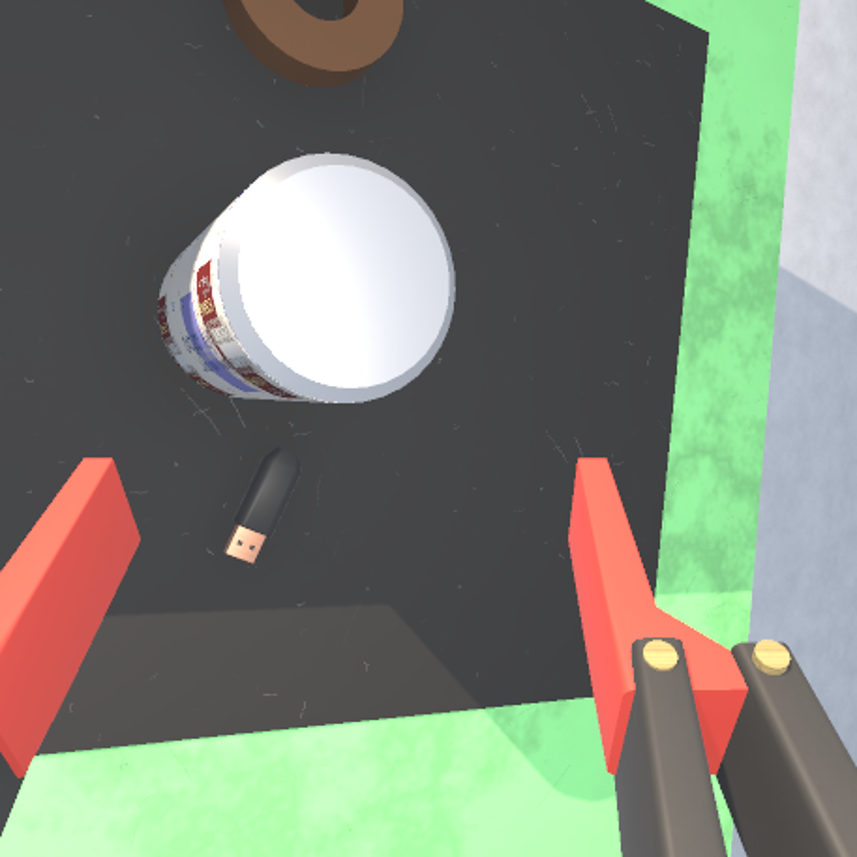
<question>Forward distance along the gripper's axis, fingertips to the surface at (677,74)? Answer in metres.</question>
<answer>Roughly 0.336 metres</answer>
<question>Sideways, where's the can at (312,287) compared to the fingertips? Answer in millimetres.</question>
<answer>17 millimetres left</answer>
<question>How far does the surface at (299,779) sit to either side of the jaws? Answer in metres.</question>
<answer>0.049 metres left</answer>
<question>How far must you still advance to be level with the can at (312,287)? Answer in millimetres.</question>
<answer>Roughly 66 millimetres</answer>
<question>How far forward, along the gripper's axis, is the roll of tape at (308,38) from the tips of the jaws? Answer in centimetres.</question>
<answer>Roughly 21.6 centimetres</answer>
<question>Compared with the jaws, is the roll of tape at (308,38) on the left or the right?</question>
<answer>Left</answer>
